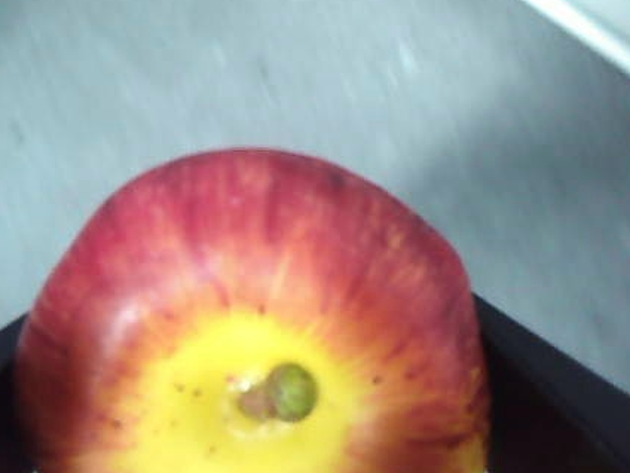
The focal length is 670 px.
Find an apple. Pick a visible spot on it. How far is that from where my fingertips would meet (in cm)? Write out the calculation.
Where the fingertips would meet: pixel (262, 315), depth: about 12.3 cm
Apple: pixel (253, 342), depth: about 7.9 cm
Forward = object depth - fingertip depth = 7.9 - 12.3 = -4.4 cm
Right of the fingertips: about -0.1 cm
Down from the fingertips: about -0.7 cm
Straight-line distance = sqrt(forward^2 + right^2 + down^2) = sqrt((-4.4)^2 + (-0.1)^2 + (-0.7)^2) = 4.5 cm
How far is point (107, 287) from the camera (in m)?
0.081
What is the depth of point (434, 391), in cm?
8.0
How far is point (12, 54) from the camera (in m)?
0.326
